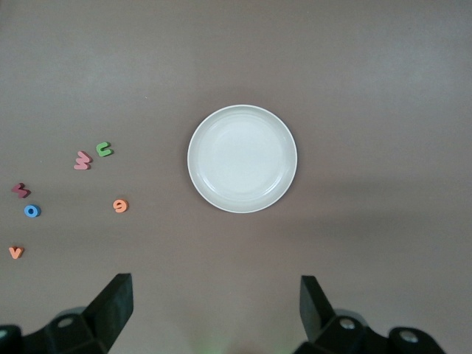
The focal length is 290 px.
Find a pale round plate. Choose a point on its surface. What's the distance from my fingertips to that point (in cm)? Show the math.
Where the fingertips would meet: at (219, 282), depth ≈ 16.4 cm
Pale round plate: at (241, 158), depth ≈ 53.5 cm
Ahead = object depth − fingertip depth = 53.5 − 16.4 = 37.1 cm
Right of the fingertips ≈ 1.8 cm
Down from the fingertips ≈ -9.7 cm
Total distance = √(ahead² + right² + down²) = √(37.1² + 1.8² + (-9.7)²) = 38.4 cm
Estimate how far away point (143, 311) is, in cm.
60.7
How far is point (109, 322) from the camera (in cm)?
12.2
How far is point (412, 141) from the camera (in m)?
0.535
